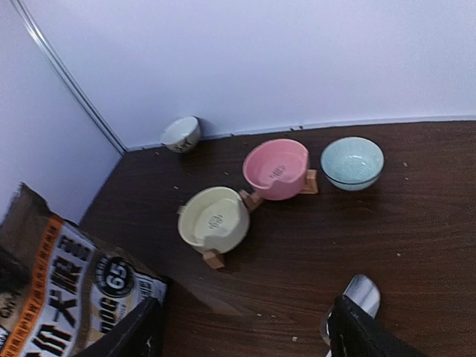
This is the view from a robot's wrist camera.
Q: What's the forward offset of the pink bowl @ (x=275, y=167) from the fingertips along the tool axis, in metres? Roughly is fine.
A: 0.40 metres
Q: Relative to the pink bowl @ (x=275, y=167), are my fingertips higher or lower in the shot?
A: Lower
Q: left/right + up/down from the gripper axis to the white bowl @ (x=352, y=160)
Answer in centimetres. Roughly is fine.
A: 20 centimetres right / 6 centimetres down
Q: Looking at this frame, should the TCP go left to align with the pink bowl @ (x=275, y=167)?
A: No
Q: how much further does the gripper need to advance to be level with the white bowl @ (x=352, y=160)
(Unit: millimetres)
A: 346 millimetres
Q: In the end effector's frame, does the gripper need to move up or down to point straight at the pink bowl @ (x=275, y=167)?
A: Down
